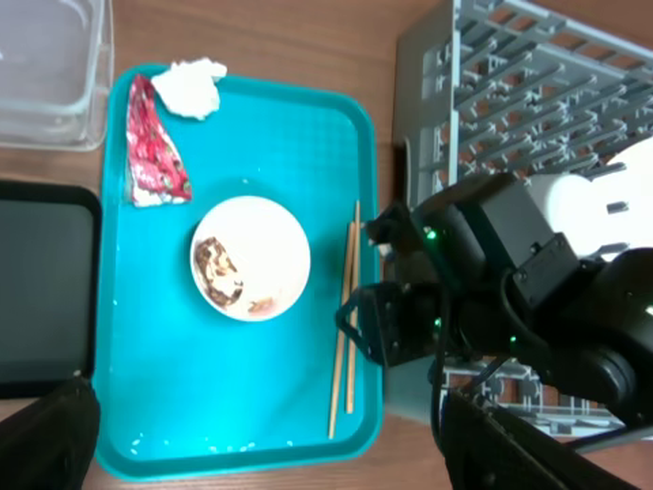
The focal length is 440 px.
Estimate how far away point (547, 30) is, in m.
0.549
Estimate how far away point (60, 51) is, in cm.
44.6
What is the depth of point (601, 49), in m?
0.570
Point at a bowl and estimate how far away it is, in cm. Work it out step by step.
Location: (250, 247)
Endpoints: (249, 196), (249, 320)
Span in the image = 320 − 196 = 124 px
Actual span ≈ 12.4 cm
Distance = focal length × actual span ÷ span in the image = 440 × 12.4 ÷ 124 = 44.0 cm
